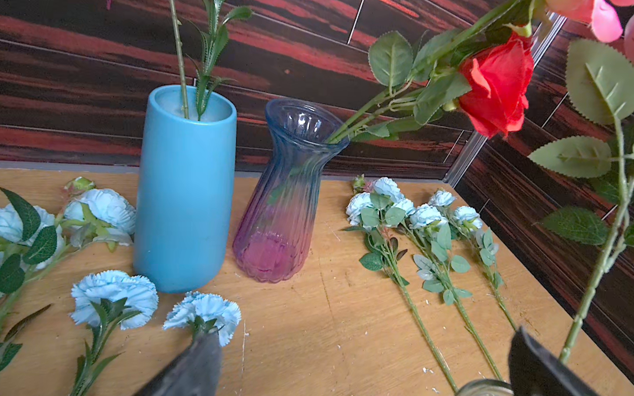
Prompt: Depth difference? the point at column 491, row 183 vs. the point at column 107, row 177.
[1] 62.4 centimeters
[2] 28.6 centimeters
Response: [2]

Prompt: Say whether the point at column 384, row 354 is located less than 20 centimeters from the camera that shot this.
[1] No
[2] Yes
Response: [1]

Prompt: Measure how far the point at column 160, row 106 and the point at column 474, row 159 are from each other.
[1] 80.4 centimeters
[2] 141.5 centimeters
Response: [1]

Prompt: If you stretched a string from the point at column 491, row 183 straight to the point at column 235, row 254, how long would it be?
[1] 13.0 centimeters
[2] 39.8 centimeters
[3] 22.8 centimeters
[4] 69.5 centimeters
Response: [4]

Prompt: how much behind the point at column 235, row 254 is the point at column 474, row 159
[1] 26.1 centimeters
[2] 38.7 centimeters
Response: [2]

